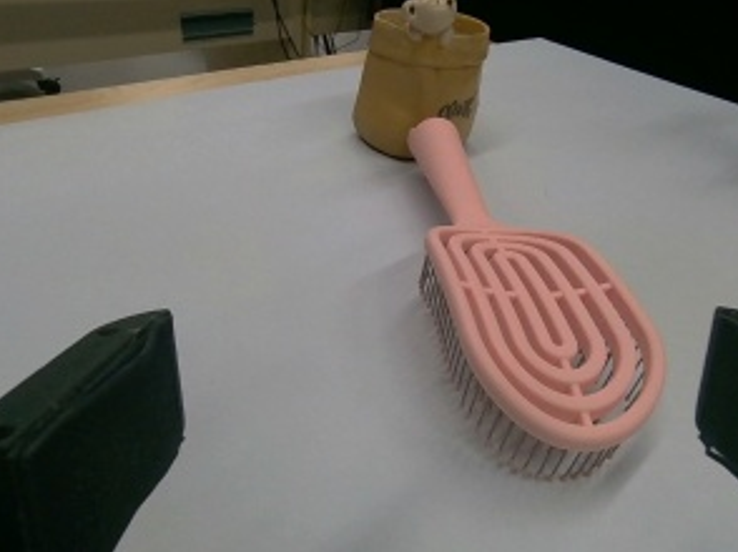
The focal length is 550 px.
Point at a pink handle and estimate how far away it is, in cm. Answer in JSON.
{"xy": [435, 141], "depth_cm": 30.9}
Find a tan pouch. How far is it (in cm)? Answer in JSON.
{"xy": [420, 79], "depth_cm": 32.8}
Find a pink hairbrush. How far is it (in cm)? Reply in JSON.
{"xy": [548, 337], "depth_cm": 18.8}
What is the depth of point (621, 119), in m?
0.472
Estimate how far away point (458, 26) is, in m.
0.367
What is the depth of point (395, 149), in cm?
35.4
